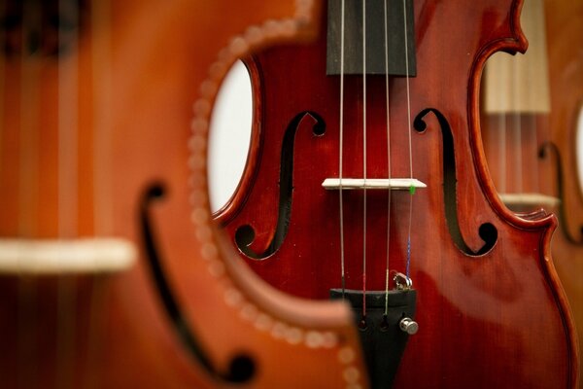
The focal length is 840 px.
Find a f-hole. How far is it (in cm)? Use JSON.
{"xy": [172, 305], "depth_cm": 25.3}
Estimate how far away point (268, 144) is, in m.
0.40
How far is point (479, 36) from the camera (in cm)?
40.1
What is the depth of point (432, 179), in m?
0.39
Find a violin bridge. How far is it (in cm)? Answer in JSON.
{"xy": [372, 184], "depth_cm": 37.3}
